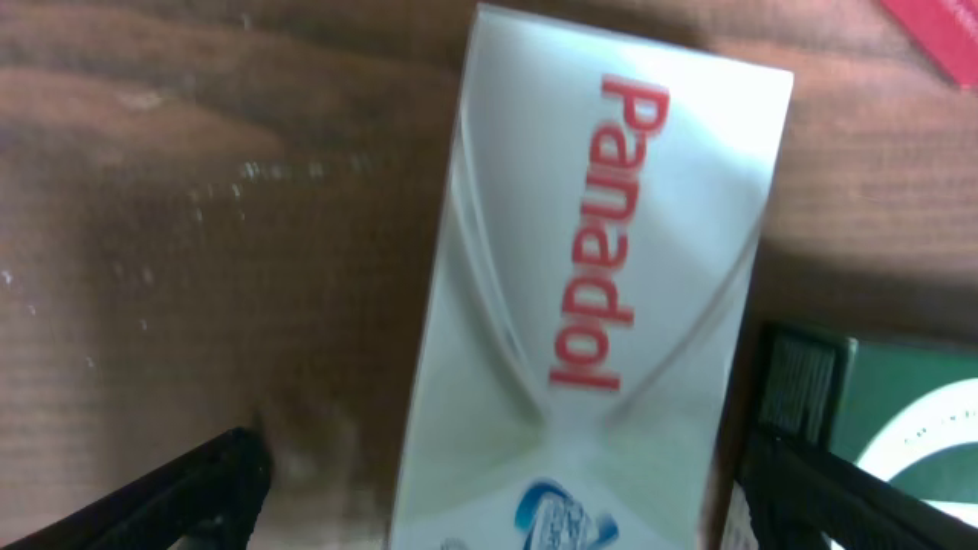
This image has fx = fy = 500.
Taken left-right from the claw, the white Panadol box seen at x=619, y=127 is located nineteen millimetres to the right.
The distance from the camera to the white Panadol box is seventy-two millimetres.
